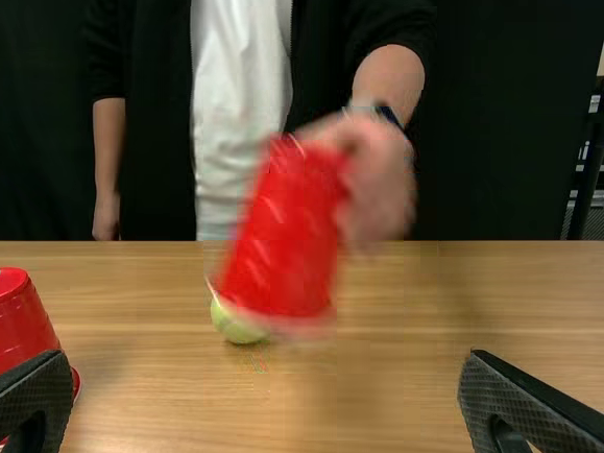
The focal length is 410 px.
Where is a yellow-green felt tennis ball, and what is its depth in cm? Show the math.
Position in the image: (239, 332)
Edge pixels: (211, 309), (253, 342)
Apparent span = √((253 - 211)² + (342 - 309)²) = 53 px
Physical span ≈ 5.3 cm
Depth = focal length × physical span / apparent span = 410 × 5.3 / 53 = 41.0 cm
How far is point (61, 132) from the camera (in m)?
0.798
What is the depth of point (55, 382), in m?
0.089
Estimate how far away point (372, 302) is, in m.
0.472
